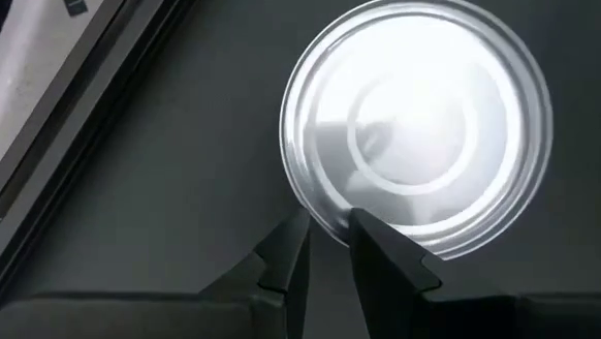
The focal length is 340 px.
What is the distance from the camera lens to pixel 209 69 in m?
0.137

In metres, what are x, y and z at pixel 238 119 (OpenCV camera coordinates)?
(-0.025, -0.020, 0.137)

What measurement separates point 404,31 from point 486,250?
0.305ft

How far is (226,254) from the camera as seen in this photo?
5.31 inches

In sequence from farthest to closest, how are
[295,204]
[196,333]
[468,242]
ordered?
1. [295,204]
2. [468,242]
3. [196,333]

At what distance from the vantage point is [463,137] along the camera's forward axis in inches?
4.65

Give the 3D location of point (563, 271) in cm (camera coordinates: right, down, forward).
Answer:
(10.8, 4.2, 13.6)

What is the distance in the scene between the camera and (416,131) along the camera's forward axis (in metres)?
0.119

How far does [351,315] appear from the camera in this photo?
0.449 feet

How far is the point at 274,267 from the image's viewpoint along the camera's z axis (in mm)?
67

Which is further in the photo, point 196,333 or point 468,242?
point 468,242

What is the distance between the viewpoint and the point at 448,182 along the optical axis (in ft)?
0.390

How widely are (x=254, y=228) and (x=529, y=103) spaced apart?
110mm

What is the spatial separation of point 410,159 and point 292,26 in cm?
7.2

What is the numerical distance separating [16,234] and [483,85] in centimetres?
17.7

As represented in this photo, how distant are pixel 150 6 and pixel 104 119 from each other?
1.84 inches

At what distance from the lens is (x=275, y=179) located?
13.6 centimetres

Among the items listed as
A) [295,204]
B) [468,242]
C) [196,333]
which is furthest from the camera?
[295,204]

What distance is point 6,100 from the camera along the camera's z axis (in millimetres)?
132

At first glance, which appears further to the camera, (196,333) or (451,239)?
(451,239)

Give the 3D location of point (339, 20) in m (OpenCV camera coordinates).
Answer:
(0.014, -0.052, 0.116)

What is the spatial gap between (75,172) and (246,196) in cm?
6.8

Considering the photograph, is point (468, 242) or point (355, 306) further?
point (355, 306)
